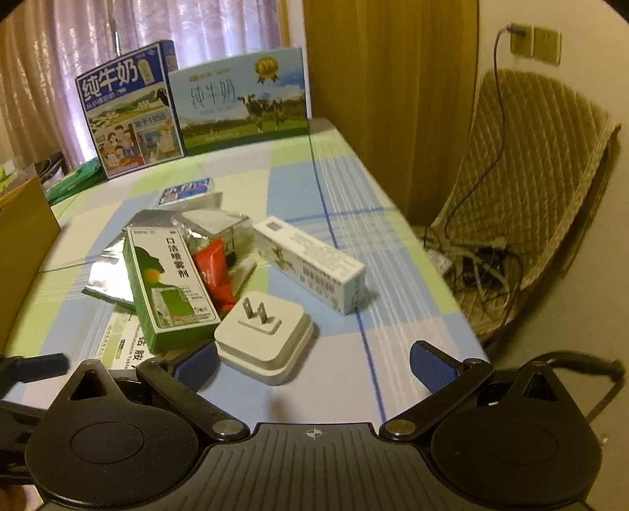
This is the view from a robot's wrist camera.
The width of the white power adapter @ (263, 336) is 6.3 cm.
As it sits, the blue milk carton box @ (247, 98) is 18.9 cm tall.
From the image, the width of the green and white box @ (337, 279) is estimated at 4.6 cm.
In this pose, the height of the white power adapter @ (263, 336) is 4.2 cm.
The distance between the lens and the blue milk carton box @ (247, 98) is 51.2 cm.
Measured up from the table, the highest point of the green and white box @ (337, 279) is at 3.9 cm.
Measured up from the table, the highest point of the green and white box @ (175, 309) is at 7.7 cm.
